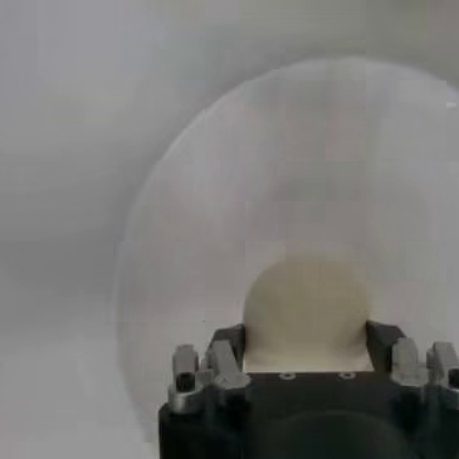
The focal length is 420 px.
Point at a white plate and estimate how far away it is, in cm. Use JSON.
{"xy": [436, 189], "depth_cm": 29.6}
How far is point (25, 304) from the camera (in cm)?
24.8
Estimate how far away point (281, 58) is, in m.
0.279
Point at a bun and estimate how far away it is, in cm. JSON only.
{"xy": [306, 311], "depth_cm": 23.2}
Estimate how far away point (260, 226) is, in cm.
27.3
